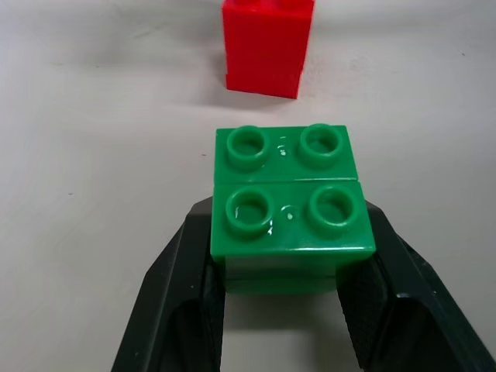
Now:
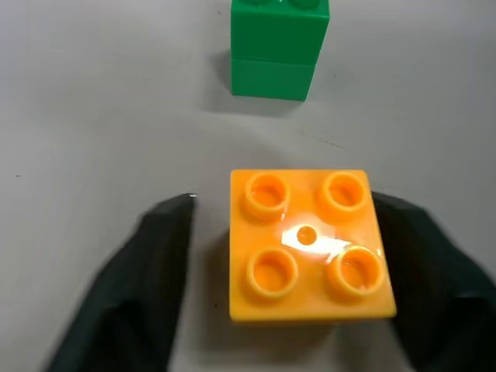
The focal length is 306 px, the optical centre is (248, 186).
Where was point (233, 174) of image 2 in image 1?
moved
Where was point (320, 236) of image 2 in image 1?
moved
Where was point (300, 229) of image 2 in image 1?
moved
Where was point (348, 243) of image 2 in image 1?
moved
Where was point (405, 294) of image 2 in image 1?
on the gripper
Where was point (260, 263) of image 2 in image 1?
moved
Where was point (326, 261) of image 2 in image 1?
moved
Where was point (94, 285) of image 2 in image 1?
on the gripper
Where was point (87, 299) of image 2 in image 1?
on the gripper
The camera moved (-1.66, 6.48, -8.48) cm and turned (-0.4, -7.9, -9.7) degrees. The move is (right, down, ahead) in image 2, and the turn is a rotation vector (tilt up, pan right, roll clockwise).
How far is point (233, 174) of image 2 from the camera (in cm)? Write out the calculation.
Same point in image 1: it moved, so can't triangulate
Depth by eye: about 8.2 cm
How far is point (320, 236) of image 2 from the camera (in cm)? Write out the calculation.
Same point in image 1: it moved, so can't triangulate
Depth by eye: about 7.4 cm
